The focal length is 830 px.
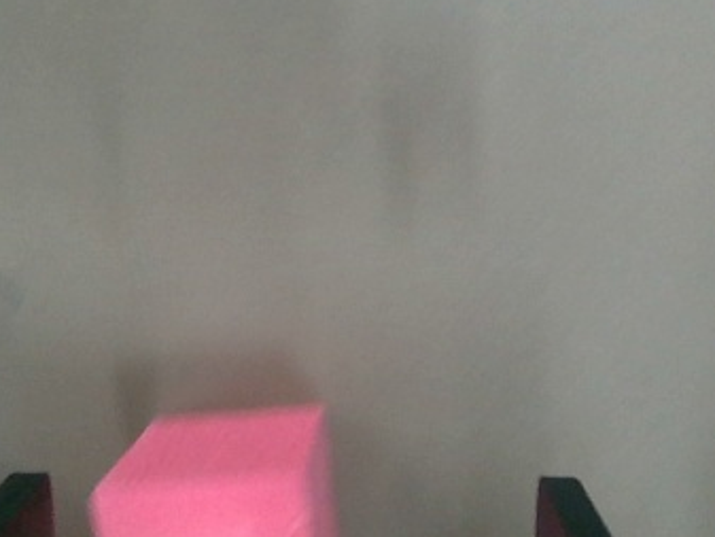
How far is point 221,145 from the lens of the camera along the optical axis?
10.83 inches

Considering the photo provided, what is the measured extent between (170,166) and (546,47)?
13.1 cm

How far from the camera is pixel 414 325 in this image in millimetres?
281

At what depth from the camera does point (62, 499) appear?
296 millimetres

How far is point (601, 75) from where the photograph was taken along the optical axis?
267mm

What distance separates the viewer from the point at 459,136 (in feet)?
0.891

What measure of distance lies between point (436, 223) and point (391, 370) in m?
0.052

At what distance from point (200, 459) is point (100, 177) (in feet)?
0.336

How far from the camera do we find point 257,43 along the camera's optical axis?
27.0cm

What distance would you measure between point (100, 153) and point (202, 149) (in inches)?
1.39

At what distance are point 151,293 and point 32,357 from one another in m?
0.049

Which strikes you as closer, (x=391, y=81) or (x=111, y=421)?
(x=391, y=81)

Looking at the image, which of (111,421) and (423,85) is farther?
(111,421)

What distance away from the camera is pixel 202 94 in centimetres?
27.3

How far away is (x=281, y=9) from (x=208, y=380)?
129mm

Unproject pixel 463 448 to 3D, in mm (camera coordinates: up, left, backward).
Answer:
(-61, -36, -287)

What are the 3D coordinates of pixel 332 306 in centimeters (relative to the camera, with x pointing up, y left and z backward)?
(-1.3, 0.9, -28.1)

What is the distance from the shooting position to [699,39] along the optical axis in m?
0.264

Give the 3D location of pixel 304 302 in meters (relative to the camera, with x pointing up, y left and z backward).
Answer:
(-0.011, 0.018, -0.282)

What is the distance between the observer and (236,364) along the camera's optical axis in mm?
286
